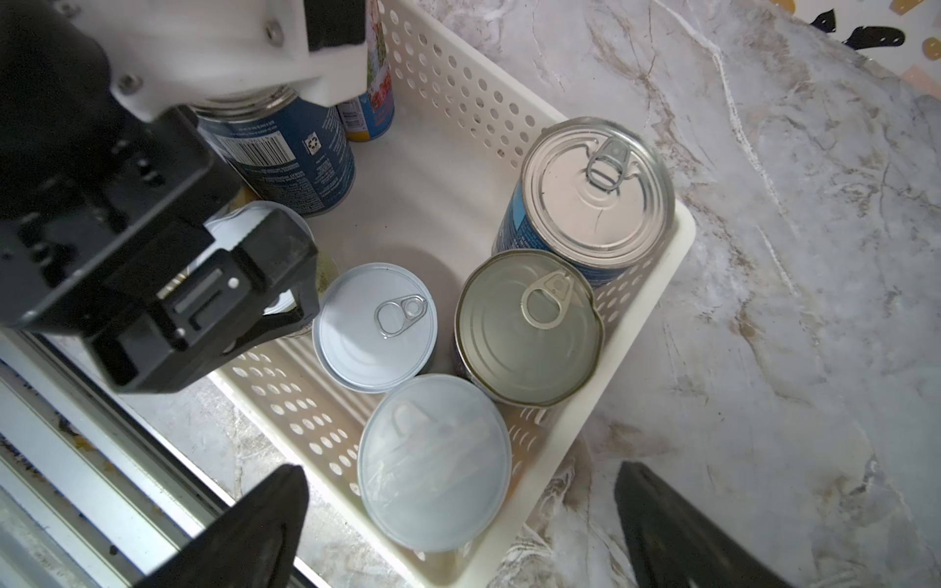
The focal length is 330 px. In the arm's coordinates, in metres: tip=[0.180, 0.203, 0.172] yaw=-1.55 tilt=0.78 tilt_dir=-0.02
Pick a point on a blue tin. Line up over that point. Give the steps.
Blue tin: at (279, 137)
Spot straight below the gripper: (460, 450)
Offset right in the image ≈ -0.111 m
Offset up in the image ≈ 0.161 m
Image right, in the arm's axes = (cos(yaw), sin(yaw)) = (cos(-1.55), sin(-1.55)) = (0.021, -1.000)
Image up, in the arm's axes = (-sin(yaw), cos(yaw)) = (1.000, 0.021)
Move = offset right × image right + offset up × image up = -0.111 × (0.021, -1.000) + 0.161 × (1.000, 0.021) = (0.159, 0.114) m
Goal = tip + move = (0.180, 0.203) + (0.159, 0.114) = (0.339, 0.317) m
Length of the move = √(0.159² + 0.114²) = 0.196 m
Lined up to begin with (within 0.02 m)? 0.196 ≥ 0.02, so no
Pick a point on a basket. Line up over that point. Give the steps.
Basket: at (423, 209)
Spot straight below the gripper: (460, 450)
Offset right in the image ≈ -0.031 m
Offset up in the image ≈ 0.171 m
Image right, in the arm's axes = (cos(yaw), sin(yaw)) = (cos(-1.55), sin(-1.55)) = (0.021, -1.000)
Image up, in the arm's axes = (-sin(yaw), cos(yaw)) = (1.000, 0.021)
Move = offset right × image right + offset up × image up = -0.031 × (0.021, -1.000) + 0.171 × (1.000, 0.021) = (0.170, 0.035) m
Goal = tip + move = (0.180, 0.203) + (0.170, 0.035) = (0.350, 0.238) m
Length of the move = √(0.170² + 0.035²) = 0.174 m
Lined up to begin with (within 0.02 m)? 0.174 ≥ 0.02, so no
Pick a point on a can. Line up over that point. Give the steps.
Can: at (593, 203)
Spot straight below the gripper: (460, 450)
Offset right in the image ≈ 0.071 m
Offset up in the image ≈ 0.119 m
Image right, in the arm's axes = (cos(yaw), sin(yaw)) = (cos(-1.55), sin(-1.55)) = (0.021, -1.000)
Image up, in the arm's axes = (-sin(yaw), cos(yaw)) = (1.000, 0.021)
Move = offset right × image right + offset up × image up = 0.071 × (0.021, -1.000) + 0.119 × (1.000, 0.021) = (0.120, -0.069) m
Goal = tip + move = (0.180, 0.203) + (0.120, -0.069) = (0.300, 0.134) m
Length of the move = √(0.120² + (-0.069)²) = 0.138 m
Lined up to begin with (within 0.02 m)? 0.138 ≥ 0.02, so no
